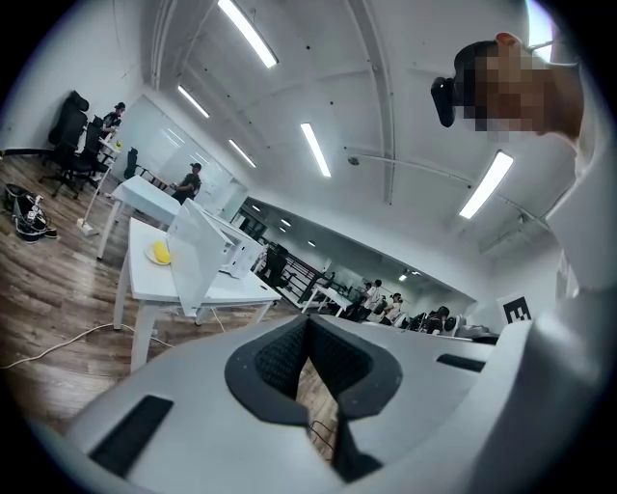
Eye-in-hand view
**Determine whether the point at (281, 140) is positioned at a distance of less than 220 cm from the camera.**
No

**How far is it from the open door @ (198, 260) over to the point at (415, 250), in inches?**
150 in

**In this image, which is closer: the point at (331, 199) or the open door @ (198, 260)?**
The open door @ (198, 260)

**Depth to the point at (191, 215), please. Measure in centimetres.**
51 cm

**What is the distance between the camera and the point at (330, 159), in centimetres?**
349 cm

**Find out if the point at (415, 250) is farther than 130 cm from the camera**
Yes

